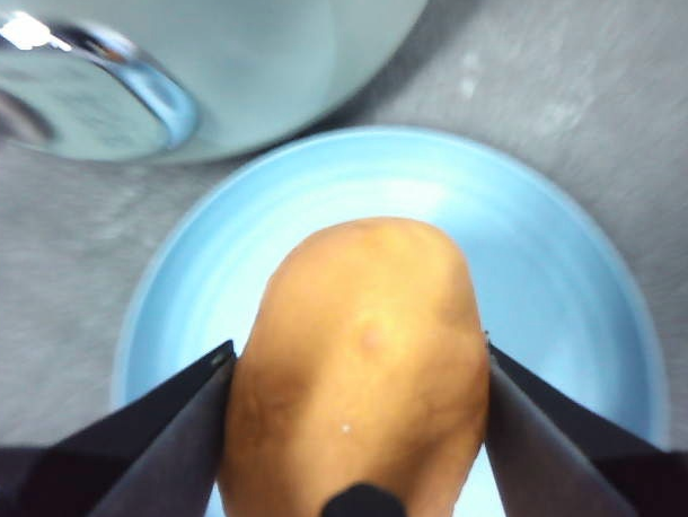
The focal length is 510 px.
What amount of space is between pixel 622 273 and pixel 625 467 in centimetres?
14.0

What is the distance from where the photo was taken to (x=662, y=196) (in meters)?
0.220

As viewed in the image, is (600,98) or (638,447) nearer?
(638,447)

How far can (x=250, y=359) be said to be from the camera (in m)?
0.106

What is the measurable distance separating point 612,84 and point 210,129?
183 millimetres

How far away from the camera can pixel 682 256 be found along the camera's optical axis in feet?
0.701

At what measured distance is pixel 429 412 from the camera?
9.2cm

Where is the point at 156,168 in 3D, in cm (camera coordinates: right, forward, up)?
(-9.2, 25.2, 4.4)

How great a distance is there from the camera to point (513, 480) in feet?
0.342

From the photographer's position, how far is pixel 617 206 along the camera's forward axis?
0.726 ft

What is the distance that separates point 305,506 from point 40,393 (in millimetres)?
195

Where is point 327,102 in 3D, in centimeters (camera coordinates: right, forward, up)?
(-0.7, 21.2, 6.5)

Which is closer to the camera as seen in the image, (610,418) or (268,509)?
(268,509)

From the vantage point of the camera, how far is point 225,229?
22.4 centimetres

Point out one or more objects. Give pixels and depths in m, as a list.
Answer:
- potato (359, 366): 0.091 m
- steamer (212, 67): 0.166 m

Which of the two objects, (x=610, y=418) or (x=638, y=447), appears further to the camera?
(x=610, y=418)

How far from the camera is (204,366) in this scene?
0.113m

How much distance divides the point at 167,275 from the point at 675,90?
24.1 centimetres
